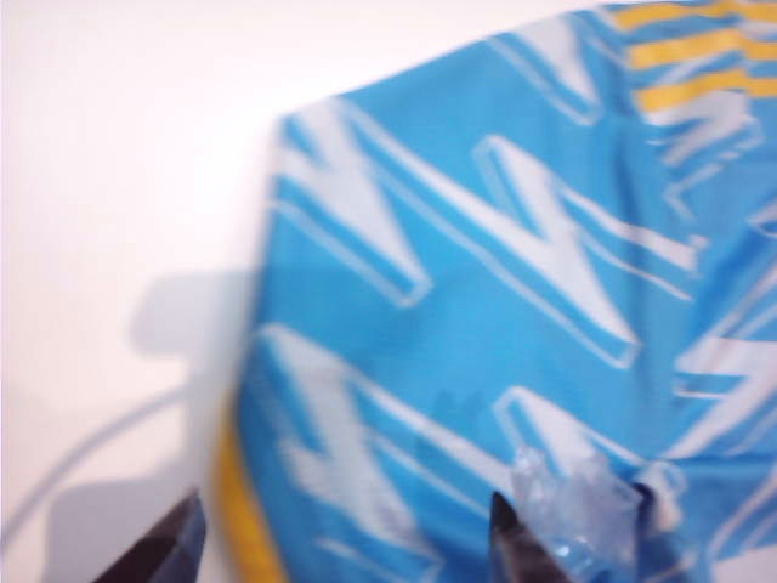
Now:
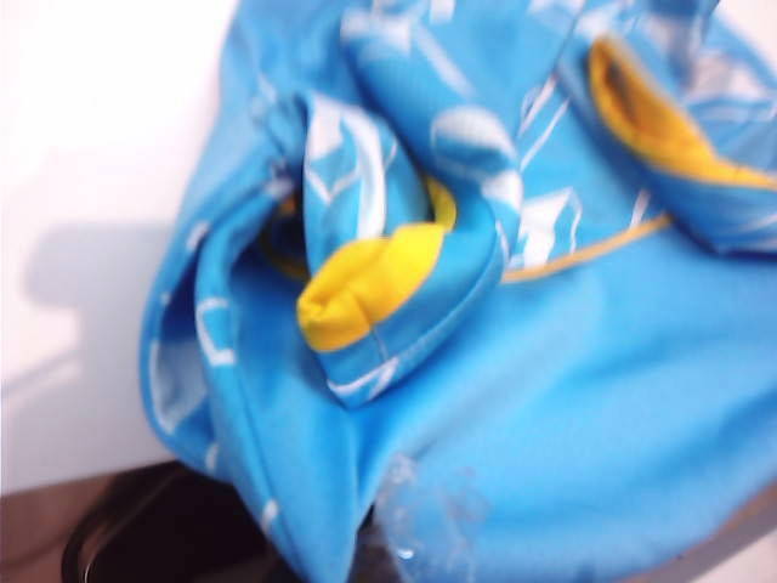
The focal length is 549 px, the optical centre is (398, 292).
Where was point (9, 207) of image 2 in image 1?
out of view
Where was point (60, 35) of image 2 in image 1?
out of view
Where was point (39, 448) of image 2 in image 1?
out of view
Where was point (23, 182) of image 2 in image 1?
out of view
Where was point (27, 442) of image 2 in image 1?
out of view
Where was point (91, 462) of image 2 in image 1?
out of view
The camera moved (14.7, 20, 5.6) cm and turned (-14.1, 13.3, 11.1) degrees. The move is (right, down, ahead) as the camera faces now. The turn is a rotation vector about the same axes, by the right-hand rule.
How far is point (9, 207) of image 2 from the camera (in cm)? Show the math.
In image 1: out of view, so can't triangulate
Estimated depth ≈ 15.9 cm
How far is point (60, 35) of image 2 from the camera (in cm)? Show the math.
In image 1: out of view, so can't triangulate
Estimated depth ≈ 16.7 cm
